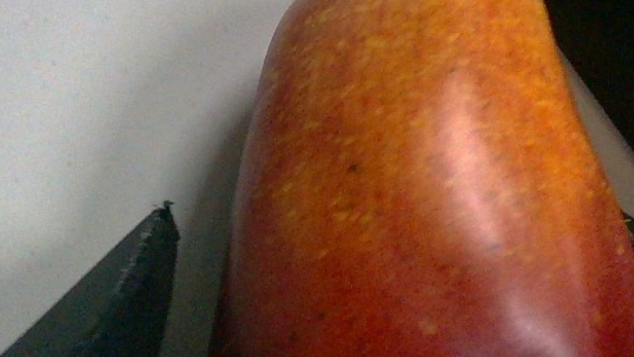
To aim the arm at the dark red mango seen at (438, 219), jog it 0.004 meters right and 0.028 meters up.
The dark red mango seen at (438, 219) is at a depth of 0.063 meters.
